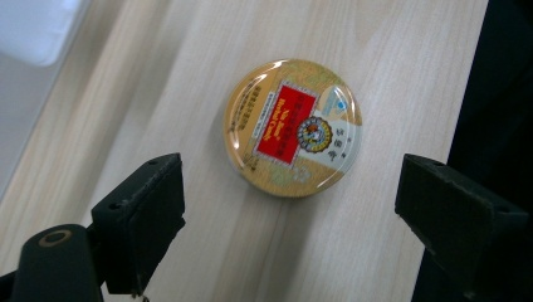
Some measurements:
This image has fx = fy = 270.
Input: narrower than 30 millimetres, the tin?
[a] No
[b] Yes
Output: [a] No
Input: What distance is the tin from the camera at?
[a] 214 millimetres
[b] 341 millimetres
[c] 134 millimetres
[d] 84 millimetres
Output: [c] 134 millimetres
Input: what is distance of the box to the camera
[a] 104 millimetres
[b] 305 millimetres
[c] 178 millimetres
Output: [a] 104 millimetres
